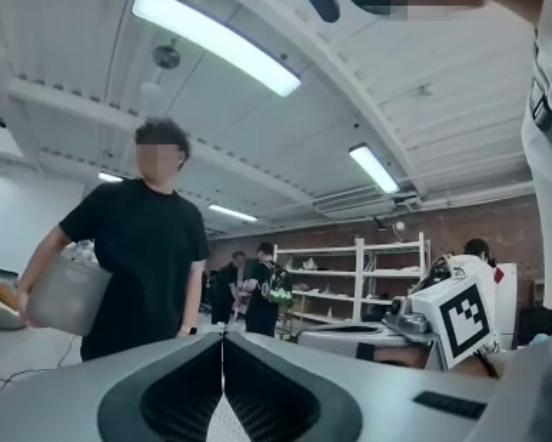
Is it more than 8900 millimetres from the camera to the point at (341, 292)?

no

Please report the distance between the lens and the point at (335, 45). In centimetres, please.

153.2

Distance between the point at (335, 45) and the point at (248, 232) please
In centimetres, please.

423.9

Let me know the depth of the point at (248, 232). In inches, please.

205.3

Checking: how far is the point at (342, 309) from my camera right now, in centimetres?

397.2

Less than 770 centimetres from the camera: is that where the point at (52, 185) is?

yes

